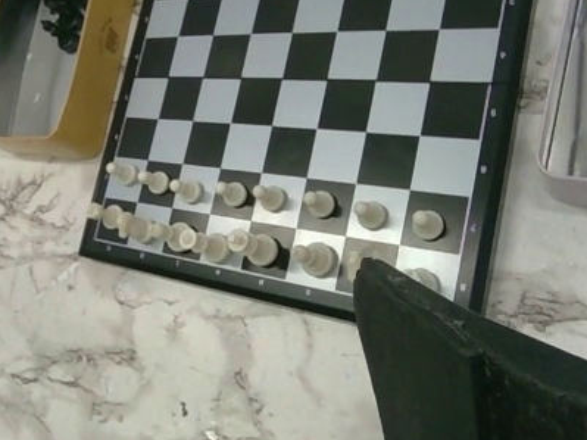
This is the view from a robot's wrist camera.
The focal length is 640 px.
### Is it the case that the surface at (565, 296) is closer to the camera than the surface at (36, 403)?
Yes

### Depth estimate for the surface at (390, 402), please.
0.129 meters

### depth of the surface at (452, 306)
0.117 meters

